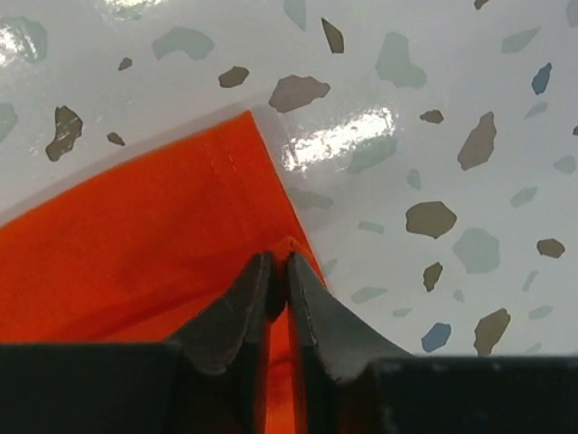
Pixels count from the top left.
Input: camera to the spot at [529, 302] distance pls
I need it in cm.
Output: 21.4 centimetres
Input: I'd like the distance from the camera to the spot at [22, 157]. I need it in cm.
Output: 16.1 centimetres
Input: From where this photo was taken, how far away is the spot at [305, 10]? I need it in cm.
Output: 15.6 centimetres
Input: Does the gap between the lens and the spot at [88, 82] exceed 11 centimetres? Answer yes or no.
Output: yes
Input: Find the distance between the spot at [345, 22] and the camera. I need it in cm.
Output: 15.9 centimetres
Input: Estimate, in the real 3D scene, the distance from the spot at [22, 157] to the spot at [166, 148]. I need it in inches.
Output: 1.9 inches
